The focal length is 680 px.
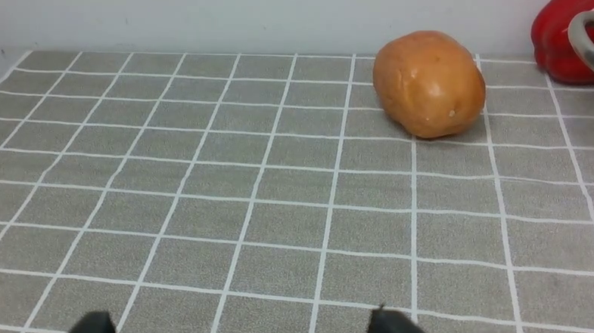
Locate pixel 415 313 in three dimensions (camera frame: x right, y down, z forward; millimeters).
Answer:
(56, 71, 333)

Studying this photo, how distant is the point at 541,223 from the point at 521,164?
0.058m

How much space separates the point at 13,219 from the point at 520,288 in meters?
0.284

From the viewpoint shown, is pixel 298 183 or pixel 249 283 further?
pixel 298 183

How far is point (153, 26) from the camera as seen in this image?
1.926 ft

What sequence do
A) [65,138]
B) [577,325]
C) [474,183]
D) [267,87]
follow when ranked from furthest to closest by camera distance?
[267,87], [65,138], [474,183], [577,325]

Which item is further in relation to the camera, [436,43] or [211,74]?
[211,74]

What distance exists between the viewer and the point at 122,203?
408 millimetres

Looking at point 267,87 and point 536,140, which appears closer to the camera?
point 536,140

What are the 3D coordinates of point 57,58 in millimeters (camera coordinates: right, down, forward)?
(-208, -95, 581)

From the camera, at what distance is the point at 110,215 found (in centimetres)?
39.9

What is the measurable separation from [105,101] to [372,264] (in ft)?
0.865

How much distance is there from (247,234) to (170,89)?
0.629 feet

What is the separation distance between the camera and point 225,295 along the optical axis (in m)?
0.342

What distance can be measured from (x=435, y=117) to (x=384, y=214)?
0.257 feet

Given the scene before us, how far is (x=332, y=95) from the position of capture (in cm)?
51.5

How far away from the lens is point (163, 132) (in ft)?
1.565

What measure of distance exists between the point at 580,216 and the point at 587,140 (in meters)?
0.083

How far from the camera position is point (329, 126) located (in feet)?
1.569

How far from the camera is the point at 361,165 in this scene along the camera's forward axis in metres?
0.437

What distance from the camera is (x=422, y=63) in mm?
441

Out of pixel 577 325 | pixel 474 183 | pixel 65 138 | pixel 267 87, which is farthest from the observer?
pixel 267 87

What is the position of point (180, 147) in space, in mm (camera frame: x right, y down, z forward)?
(-79, -13, 460)
